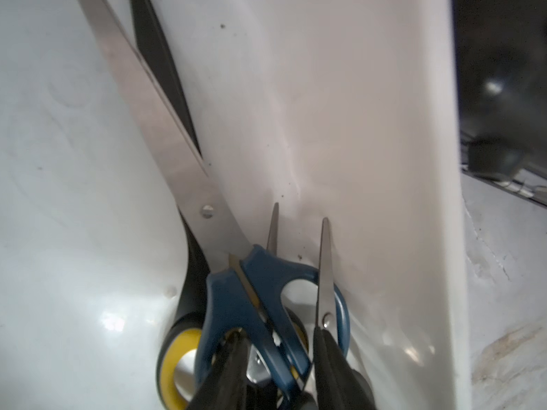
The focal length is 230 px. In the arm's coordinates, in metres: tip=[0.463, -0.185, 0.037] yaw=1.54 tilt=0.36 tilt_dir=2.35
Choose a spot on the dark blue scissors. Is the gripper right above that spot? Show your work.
Dark blue scissors: pixel (236, 293)
Spot straight below the gripper: (282, 339)
Offset right in the picture ≈ -0.018 m
Offset up in the picture ≈ 0.023 m
Picture right, in the arm's axes = (cos(yaw), sin(yaw)) = (cos(1.54), sin(1.54)) = (0.031, 1.000)
Picture up, in the arm's axes = (-sin(yaw), cos(yaw)) = (-1.000, 0.031)
Move = offset right * picture right + offset up * picture up = -0.018 * (0.031, 1.000) + 0.023 * (-1.000, 0.031) = (-0.024, -0.017) m
New position = tip + move = (0.463, -0.185) + (-0.024, -0.017) = (0.439, -0.202) m
Distance to move = sqrt((-0.024)^2 + (-0.017)^2) = 0.029 m
Lined up (within 0.02 m)? 0.029 >= 0.02, so no
